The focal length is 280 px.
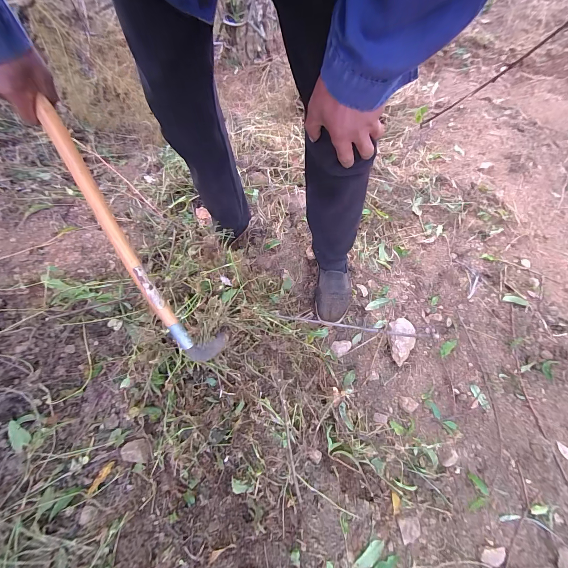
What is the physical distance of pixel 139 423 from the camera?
0.697m

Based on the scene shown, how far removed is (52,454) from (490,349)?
1071 millimetres

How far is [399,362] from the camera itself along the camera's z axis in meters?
0.715

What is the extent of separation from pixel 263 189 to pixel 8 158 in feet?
2.926

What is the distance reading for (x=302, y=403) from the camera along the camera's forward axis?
2.108 feet

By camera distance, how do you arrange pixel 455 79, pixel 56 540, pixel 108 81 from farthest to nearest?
1. pixel 455 79
2. pixel 108 81
3. pixel 56 540

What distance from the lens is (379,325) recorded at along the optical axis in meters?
0.744

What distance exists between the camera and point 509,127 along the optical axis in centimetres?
129.6

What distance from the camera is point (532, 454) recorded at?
0.635m

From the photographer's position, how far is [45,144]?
1078mm

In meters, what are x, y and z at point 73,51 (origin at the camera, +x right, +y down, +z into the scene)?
(-0.881, -0.973, 1.188)

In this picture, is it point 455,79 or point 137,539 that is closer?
point 137,539

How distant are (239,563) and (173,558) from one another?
0.445 ft

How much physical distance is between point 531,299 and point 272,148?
0.948m

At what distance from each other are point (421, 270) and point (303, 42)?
2.262 ft

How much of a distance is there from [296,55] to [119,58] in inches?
55.89

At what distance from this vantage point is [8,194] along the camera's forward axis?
82.1cm

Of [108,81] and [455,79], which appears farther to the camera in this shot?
[455,79]

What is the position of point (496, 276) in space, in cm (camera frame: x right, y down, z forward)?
(63.5, -2.3, 84.8)

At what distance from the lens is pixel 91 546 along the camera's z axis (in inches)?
22.59

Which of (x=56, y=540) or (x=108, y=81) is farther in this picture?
(x=108, y=81)

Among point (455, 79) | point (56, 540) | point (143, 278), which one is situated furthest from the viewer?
point (455, 79)

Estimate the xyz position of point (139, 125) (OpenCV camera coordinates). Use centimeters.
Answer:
(-68.7, -75.3, 134.6)
